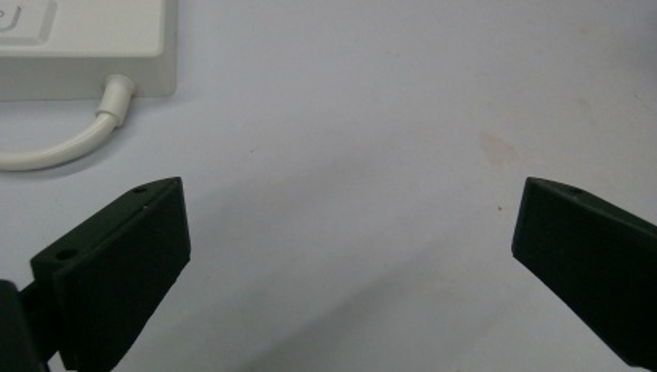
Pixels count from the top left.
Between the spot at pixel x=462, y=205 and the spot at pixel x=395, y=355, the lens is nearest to the spot at pixel x=395, y=355.
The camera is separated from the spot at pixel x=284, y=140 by 16.0 centimeters.
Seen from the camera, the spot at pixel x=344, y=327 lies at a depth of 12.3 centimeters.
